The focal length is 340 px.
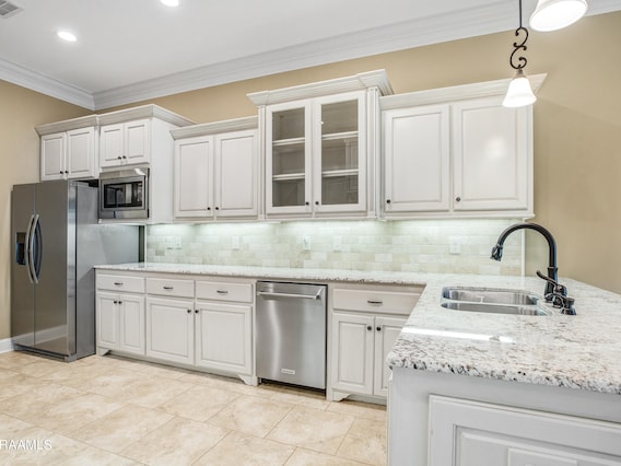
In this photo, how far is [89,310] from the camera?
3.43m

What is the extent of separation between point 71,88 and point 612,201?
5.52m

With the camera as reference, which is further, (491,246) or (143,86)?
(143,86)

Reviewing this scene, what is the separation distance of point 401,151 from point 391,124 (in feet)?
0.77

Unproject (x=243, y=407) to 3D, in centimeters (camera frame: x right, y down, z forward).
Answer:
(-48, 124, 243)

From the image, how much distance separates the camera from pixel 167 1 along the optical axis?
258cm

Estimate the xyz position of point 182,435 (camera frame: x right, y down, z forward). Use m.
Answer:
(-0.79, 1.24, 2.08)

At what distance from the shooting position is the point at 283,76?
3.42m

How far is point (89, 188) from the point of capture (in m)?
3.48

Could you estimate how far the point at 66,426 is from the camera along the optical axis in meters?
2.16

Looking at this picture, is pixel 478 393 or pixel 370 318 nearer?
pixel 478 393

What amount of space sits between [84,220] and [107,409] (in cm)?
192

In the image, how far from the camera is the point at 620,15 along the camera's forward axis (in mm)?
2501

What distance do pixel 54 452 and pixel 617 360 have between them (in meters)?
2.60

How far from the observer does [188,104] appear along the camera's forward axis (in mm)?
3878

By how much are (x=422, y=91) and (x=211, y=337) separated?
2.65 metres

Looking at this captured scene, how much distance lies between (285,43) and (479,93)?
1.79 metres

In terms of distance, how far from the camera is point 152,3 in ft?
8.63

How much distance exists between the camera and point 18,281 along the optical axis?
354cm

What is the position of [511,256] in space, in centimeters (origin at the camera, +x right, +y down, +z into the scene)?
(156, 18, 269)

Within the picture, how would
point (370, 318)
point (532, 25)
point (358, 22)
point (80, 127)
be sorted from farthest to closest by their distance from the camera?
point (80, 127)
point (358, 22)
point (370, 318)
point (532, 25)

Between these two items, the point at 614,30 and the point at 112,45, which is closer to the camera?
the point at 614,30

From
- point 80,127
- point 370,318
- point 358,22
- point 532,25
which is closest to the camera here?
point 532,25
